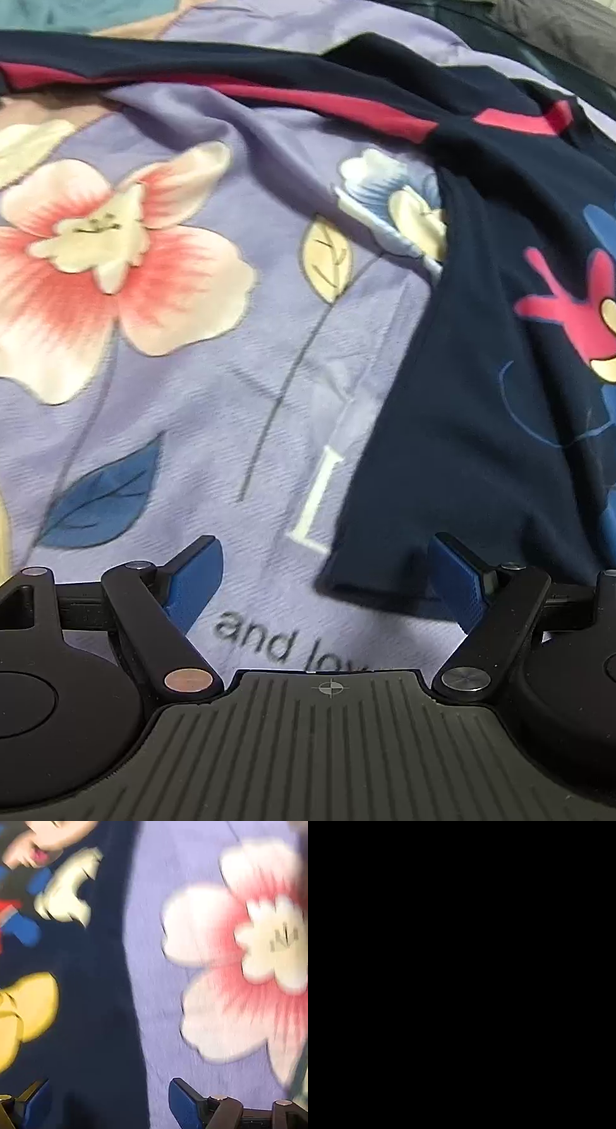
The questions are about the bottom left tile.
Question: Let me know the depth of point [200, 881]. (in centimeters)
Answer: It's about 19.8 centimeters away.

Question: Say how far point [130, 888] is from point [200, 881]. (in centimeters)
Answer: approx 4.9 centimeters

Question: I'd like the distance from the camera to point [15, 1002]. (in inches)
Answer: I'd say 8.2 inches.

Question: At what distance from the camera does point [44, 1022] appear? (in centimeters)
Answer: Roughly 19.6 centimeters from the viewpoint.

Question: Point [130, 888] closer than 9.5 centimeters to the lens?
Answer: no

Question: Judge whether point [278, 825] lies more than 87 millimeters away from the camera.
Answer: yes

